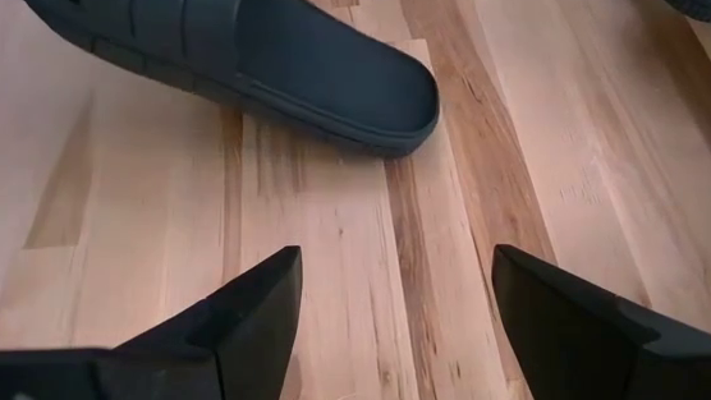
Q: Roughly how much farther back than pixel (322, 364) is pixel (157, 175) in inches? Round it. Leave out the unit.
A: 2
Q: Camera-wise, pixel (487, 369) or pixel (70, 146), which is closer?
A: pixel (487, 369)
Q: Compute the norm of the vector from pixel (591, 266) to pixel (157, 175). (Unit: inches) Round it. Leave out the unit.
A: 10
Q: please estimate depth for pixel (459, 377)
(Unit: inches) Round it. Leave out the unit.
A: 8
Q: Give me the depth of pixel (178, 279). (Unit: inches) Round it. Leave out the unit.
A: 9
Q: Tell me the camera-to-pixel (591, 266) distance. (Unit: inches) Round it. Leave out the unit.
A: 9
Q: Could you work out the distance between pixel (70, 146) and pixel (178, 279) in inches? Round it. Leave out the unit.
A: 5
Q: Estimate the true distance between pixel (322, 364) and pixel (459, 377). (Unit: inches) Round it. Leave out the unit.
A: 3
